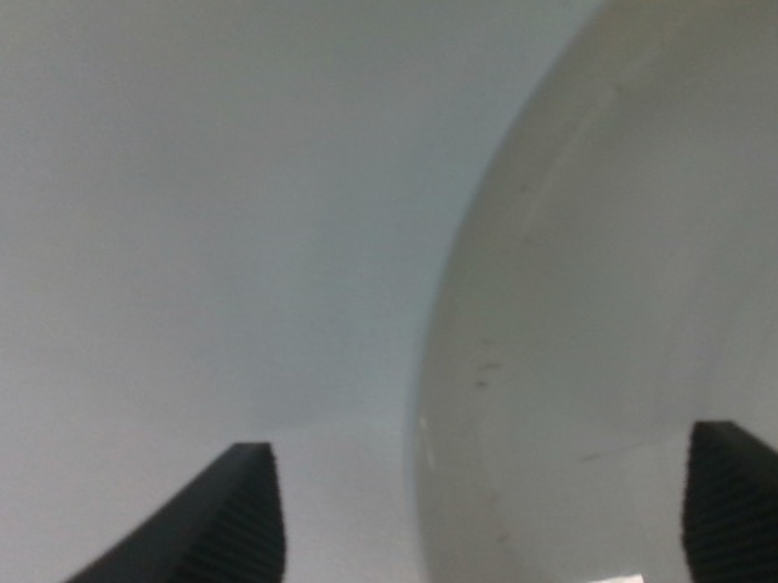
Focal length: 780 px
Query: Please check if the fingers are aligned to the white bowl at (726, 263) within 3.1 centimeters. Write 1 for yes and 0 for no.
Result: 0
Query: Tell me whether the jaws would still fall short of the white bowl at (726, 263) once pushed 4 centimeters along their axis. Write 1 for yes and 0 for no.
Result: 0
